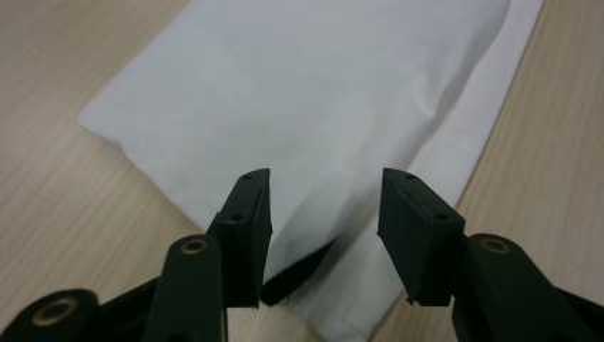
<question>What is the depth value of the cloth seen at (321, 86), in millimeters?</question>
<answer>Roughly 166 millimeters.</answer>
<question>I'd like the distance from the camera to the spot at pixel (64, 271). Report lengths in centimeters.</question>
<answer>Its depth is about 14.7 centimeters.</answer>
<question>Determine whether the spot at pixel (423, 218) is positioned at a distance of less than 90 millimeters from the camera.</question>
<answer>Yes.</answer>
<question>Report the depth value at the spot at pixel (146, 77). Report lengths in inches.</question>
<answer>The depth is 7.6 inches.</answer>
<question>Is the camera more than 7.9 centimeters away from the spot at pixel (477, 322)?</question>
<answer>No.</answer>
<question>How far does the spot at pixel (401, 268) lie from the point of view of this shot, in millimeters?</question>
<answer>Around 84 millimeters.</answer>
